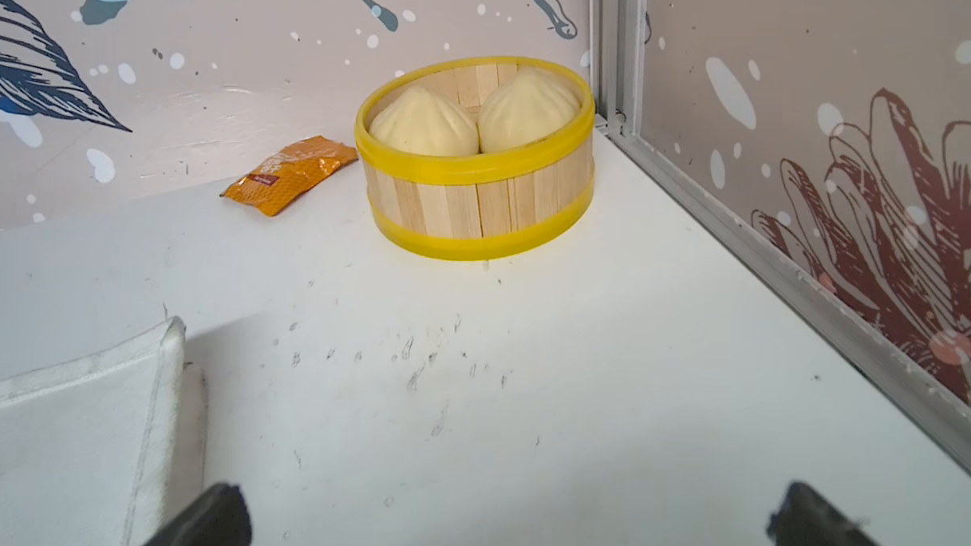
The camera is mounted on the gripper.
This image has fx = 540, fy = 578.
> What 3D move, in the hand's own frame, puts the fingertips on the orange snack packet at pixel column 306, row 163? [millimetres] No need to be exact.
left: 162 mm, then down: 79 mm, then forward: 339 mm
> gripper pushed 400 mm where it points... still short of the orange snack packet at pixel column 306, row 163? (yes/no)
no
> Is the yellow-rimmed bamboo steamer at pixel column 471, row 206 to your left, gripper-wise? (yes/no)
yes
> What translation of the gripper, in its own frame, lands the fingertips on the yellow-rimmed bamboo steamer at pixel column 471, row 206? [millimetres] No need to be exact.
left: 21 mm, then down: 57 mm, then forward: 225 mm
